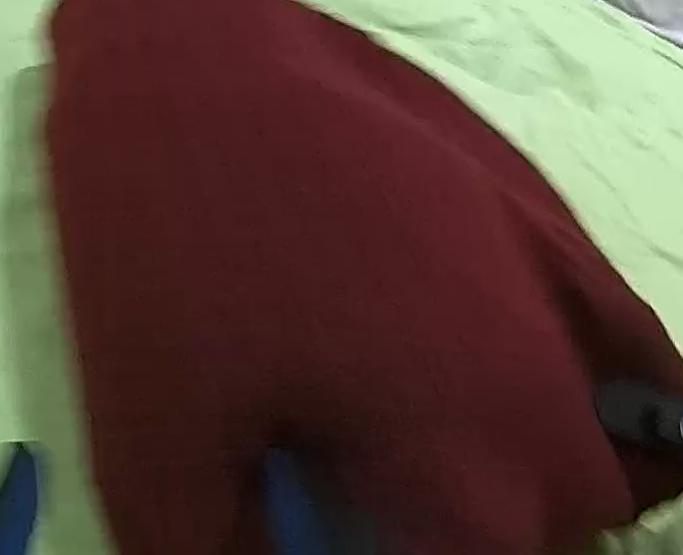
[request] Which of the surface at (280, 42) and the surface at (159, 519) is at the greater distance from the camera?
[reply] surface at (280, 42)
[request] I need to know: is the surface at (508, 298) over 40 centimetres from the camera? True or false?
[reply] False.
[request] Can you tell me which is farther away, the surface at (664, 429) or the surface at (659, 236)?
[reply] surface at (659, 236)
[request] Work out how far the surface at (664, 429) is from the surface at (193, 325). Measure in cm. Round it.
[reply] 17
